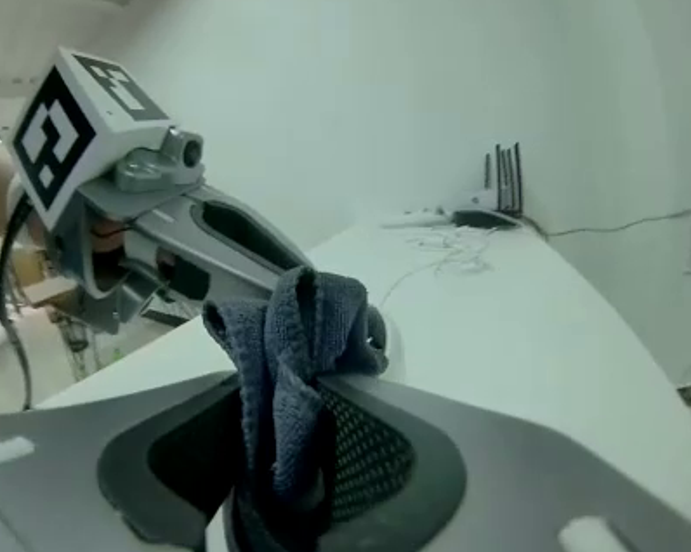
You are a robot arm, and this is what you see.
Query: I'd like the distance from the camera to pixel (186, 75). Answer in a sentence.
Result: The distance from the camera to pixel (186, 75) is 105.9 centimetres.
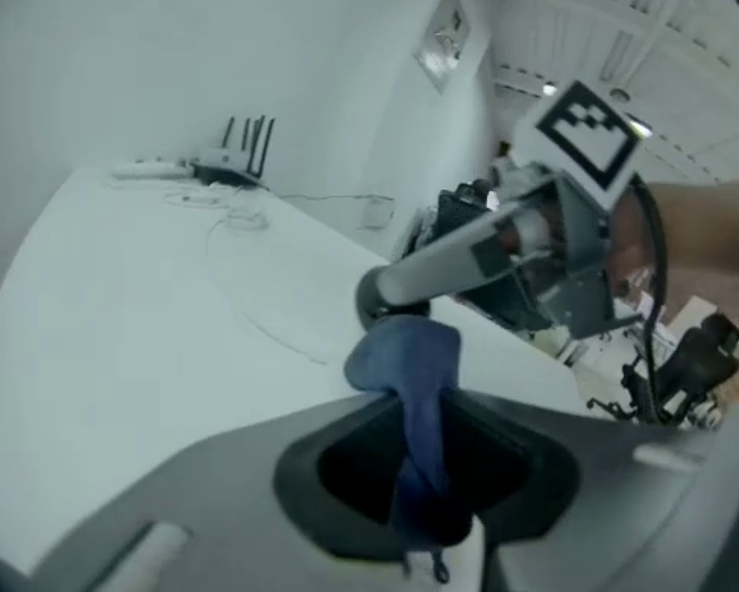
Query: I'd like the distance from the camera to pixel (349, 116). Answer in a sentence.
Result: The distance from the camera to pixel (349, 116) is 96.5 centimetres.
